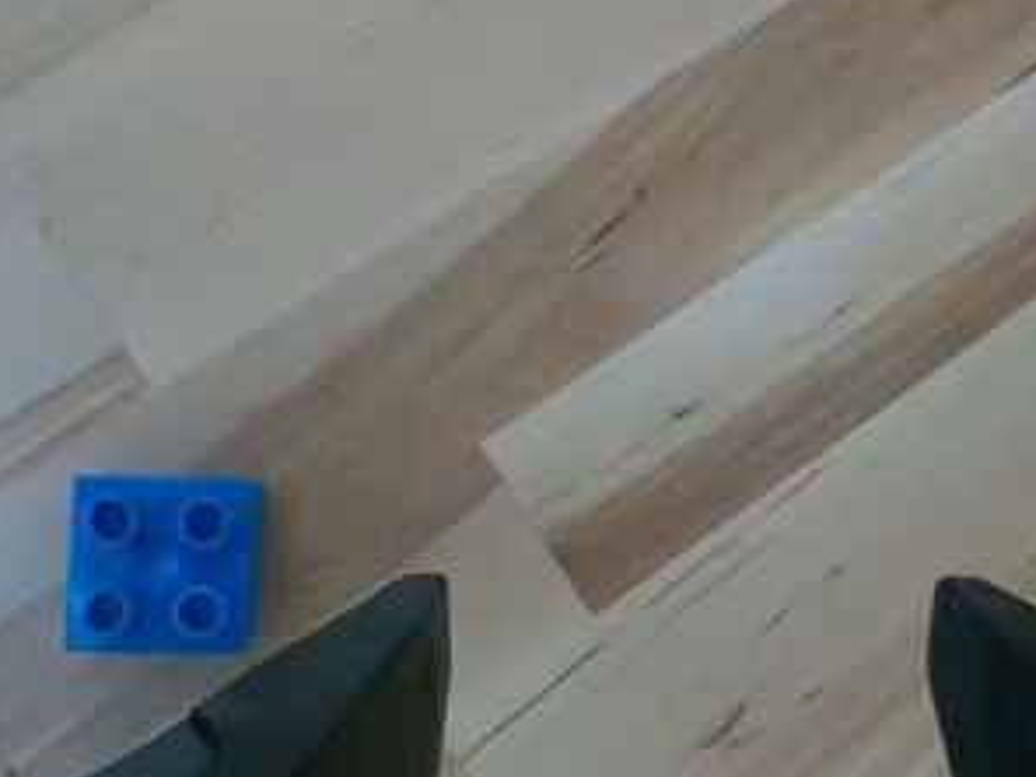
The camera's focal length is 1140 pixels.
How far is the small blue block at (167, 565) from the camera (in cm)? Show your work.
True size ≈ 3.2 cm
Edge pixels: (71, 565), (260, 565)
Apparent size = 260 − 71 = 189 px
Depth = focal length × true size ÷ apparent size = 1140 × 3.2 ÷ 189 = 19.3 cm
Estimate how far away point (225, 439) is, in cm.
22.2
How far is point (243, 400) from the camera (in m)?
0.223
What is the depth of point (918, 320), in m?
0.253
